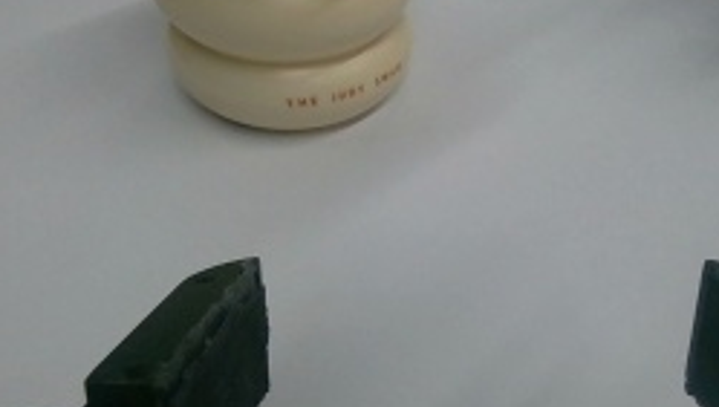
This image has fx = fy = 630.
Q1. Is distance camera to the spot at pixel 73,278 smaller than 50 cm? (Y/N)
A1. Y

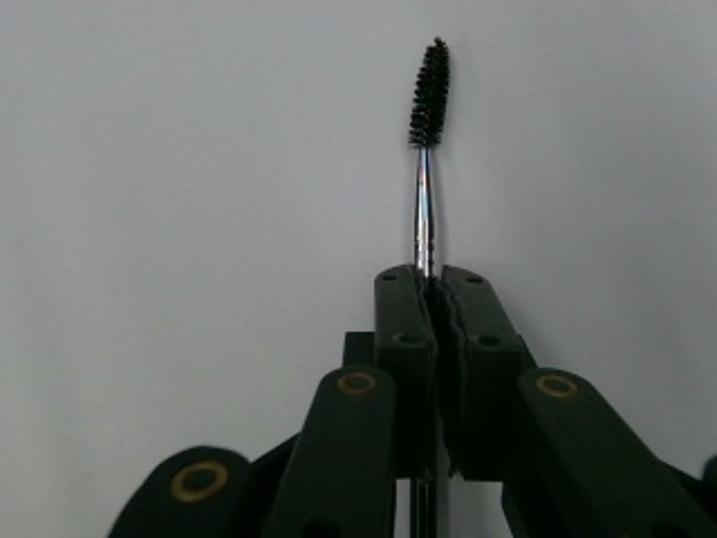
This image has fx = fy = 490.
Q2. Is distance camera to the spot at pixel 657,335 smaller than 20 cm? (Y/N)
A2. Y

